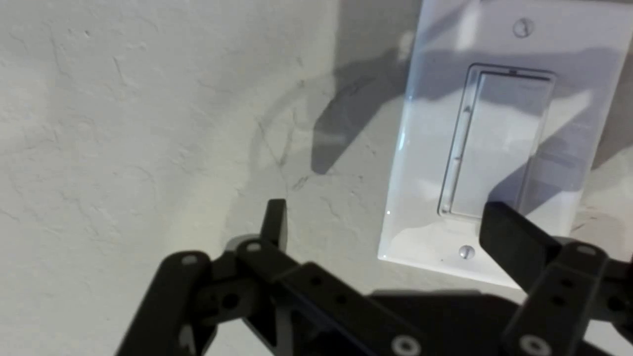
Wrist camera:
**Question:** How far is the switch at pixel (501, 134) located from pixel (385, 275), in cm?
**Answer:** Around 8.5 centimetres, point to point.

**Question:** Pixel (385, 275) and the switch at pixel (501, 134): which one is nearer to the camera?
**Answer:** The switch at pixel (501, 134), by the look of it.

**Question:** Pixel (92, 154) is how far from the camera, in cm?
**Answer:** The camera is 20.0 centimetres from pixel (92, 154).

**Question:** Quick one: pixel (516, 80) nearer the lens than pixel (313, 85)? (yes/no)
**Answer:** Yes.

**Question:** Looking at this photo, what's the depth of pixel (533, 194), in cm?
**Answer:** Roughly 15.4 centimetres from the viewpoint.

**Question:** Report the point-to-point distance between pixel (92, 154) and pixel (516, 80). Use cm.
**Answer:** Looks like 21.2 centimetres.

